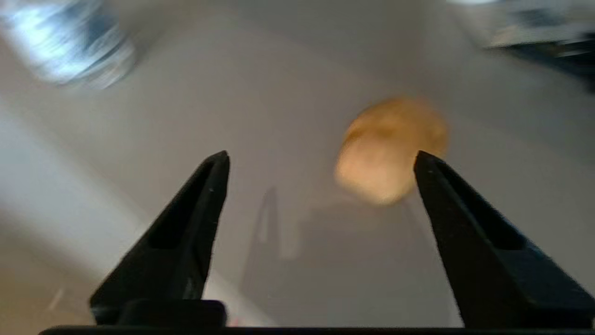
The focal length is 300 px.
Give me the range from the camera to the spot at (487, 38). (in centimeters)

29.8 centimeters

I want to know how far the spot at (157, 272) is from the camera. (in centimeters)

6.9 centimeters

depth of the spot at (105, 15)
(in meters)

0.269 meters

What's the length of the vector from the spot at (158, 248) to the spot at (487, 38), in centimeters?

35.0 centimeters

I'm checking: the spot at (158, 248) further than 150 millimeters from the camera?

no

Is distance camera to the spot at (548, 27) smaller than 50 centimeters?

yes

